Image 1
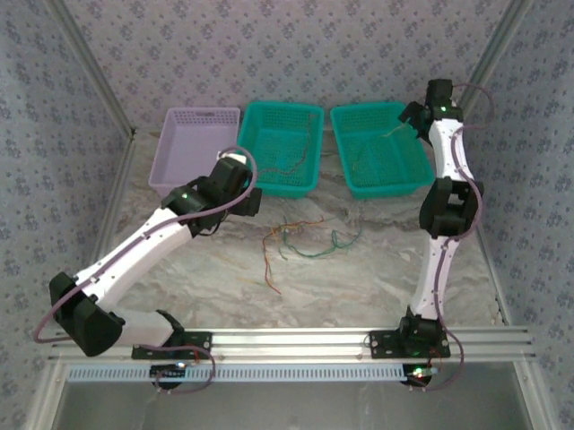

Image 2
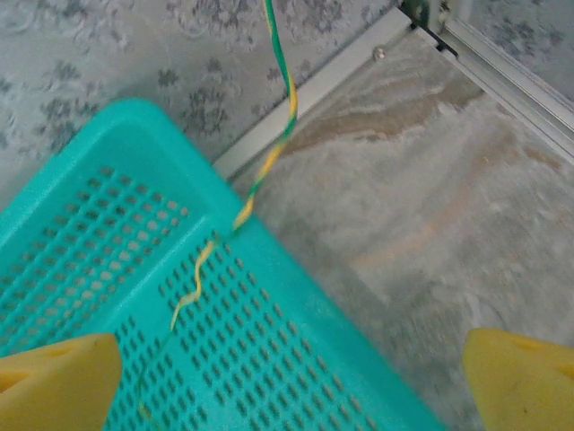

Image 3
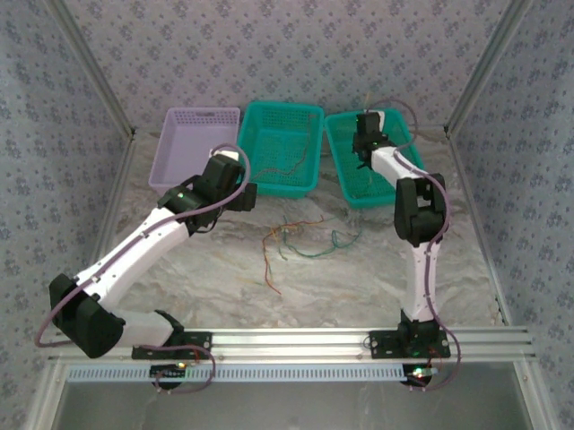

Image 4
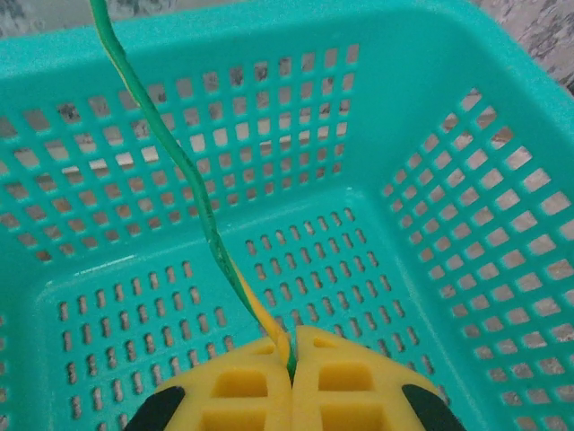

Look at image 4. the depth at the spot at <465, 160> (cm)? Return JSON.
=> {"estimate_cm": 15.5}
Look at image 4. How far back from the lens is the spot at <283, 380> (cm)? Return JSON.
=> {"estimate_cm": 6.6}
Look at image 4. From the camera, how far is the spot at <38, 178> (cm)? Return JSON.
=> {"estimate_cm": 14.6}
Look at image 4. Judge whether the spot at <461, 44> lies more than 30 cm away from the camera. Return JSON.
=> {"estimate": false}
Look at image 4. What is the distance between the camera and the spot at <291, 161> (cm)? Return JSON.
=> {"estimate_cm": 18.9}
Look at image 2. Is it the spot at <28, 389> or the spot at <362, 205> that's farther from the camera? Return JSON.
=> {"estimate": "spot at <362, 205>"}
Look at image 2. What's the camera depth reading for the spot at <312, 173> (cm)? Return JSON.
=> {"estimate_cm": 26.1}
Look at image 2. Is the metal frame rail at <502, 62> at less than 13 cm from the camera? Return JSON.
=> {"estimate": false}
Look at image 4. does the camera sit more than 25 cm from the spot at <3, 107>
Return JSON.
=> {"estimate": false}
